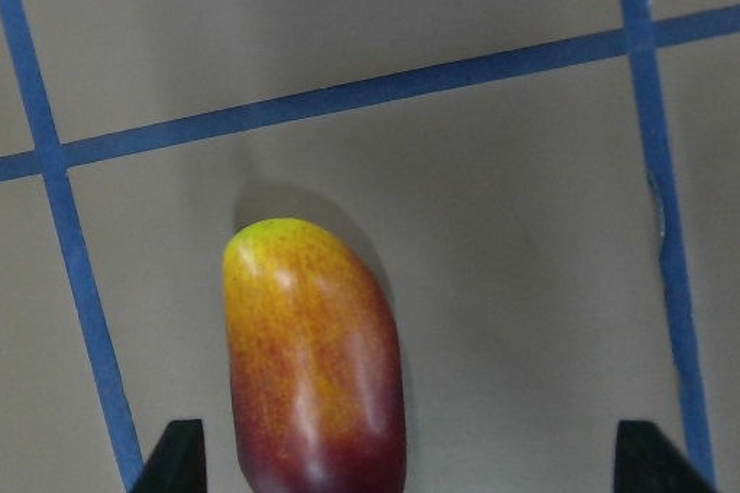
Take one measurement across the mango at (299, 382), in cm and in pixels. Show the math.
Real size: about 6.2 cm
Endpoints: (230, 388), (400, 374)
Size in the image = sqrt((400 - 230)^2 + (388 - 374)^2) = 171 px
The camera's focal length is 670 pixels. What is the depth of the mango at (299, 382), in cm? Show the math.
Distance = focal length * real size / size in the image = 670 * 6.2 / 171 = 24.3 cm
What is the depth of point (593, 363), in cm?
26.9
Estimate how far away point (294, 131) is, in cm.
26.3
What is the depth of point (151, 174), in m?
0.27
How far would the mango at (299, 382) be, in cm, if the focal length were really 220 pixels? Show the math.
Distance = focal length * real size / size in the image = 220 * 6.2 / 171 = 8.0 cm
